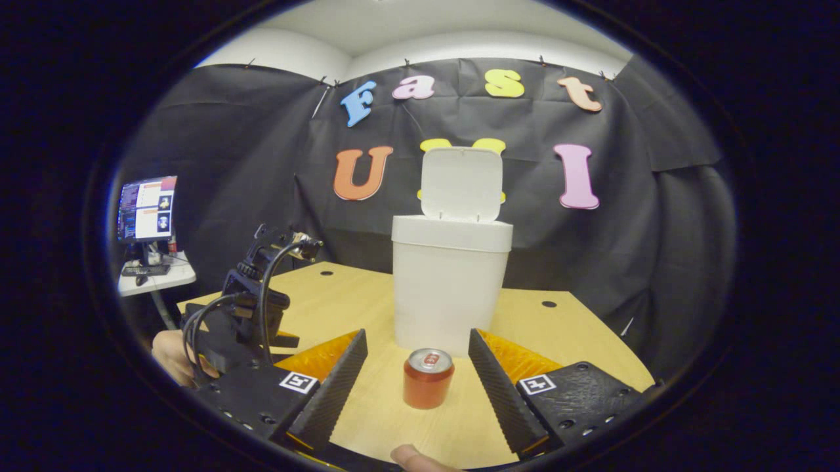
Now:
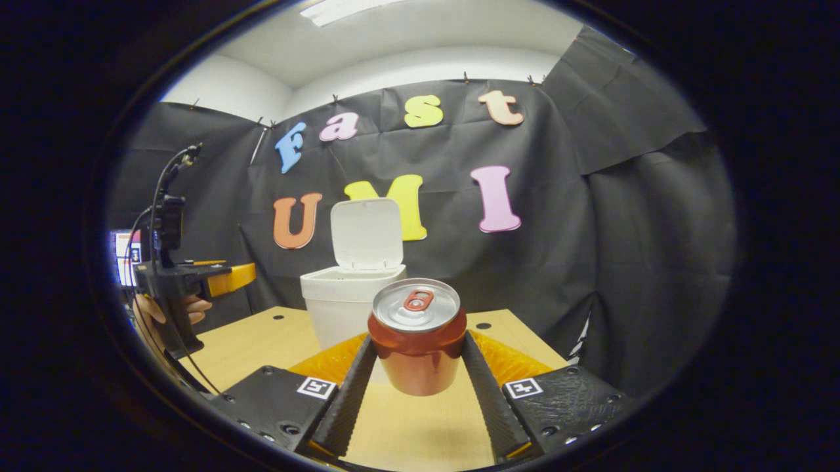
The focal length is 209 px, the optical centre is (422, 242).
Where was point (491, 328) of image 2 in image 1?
[556, 307]
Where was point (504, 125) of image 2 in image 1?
[584, 110]
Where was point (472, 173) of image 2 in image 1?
[556, 147]
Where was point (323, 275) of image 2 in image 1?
[413, 219]
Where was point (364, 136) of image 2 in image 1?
[442, 97]
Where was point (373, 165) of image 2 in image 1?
[452, 125]
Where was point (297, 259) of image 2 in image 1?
[358, 211]
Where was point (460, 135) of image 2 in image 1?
[541, 110]
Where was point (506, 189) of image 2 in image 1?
[588, 169]
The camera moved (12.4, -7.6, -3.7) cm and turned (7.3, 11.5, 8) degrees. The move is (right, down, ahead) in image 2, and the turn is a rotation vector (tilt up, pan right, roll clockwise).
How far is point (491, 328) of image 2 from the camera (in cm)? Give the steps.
Match in image 1: (556, 307)
Lens distortion: too large to triangulate
Estimated depth ≈ 63.6 cm
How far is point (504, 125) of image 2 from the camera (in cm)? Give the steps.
Match in image 1: (584, 110)
Lens distortion: too large to triangulate
Estimated depth ≈ 75.7 cm
